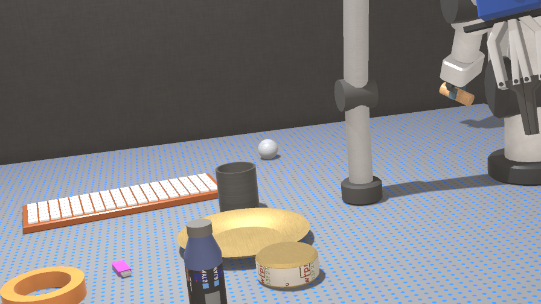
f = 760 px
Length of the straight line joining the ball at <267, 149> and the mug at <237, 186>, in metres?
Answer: Roughly 0.35 metres.
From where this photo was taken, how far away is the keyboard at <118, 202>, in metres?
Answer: Roughly 1.36 metres.
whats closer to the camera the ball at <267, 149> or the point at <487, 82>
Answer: The point at <487, 82>.
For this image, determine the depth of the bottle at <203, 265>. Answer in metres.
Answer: Roughly 0.89 metres.
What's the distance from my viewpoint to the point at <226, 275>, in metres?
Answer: Roughly 1.05 metres.
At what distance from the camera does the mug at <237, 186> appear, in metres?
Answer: Roughly 1.25 metres.
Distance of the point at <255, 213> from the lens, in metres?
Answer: Roughly 1.24 metres.
